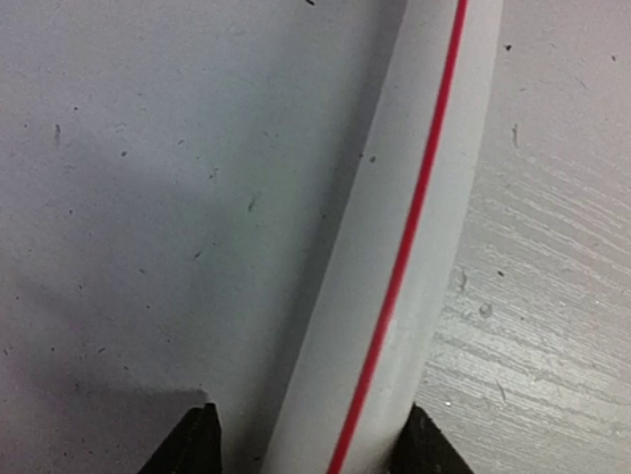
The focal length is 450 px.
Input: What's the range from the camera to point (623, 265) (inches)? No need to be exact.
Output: 4
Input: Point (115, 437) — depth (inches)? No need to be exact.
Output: 4
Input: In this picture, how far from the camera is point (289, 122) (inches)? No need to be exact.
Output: 4
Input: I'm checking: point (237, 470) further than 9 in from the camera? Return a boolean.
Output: false
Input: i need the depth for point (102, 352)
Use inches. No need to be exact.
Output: 4
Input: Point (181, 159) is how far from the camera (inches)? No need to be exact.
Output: 4
